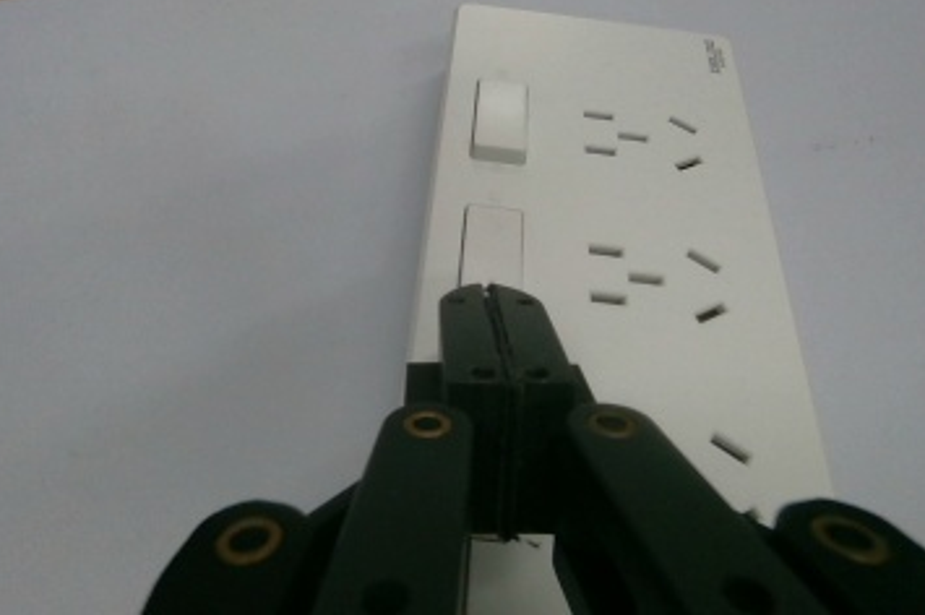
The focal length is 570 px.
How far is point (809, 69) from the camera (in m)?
0.21
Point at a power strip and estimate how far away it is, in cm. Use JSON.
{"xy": [600, 209], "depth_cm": 13.8}
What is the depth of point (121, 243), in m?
0.15
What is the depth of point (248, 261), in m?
0.15
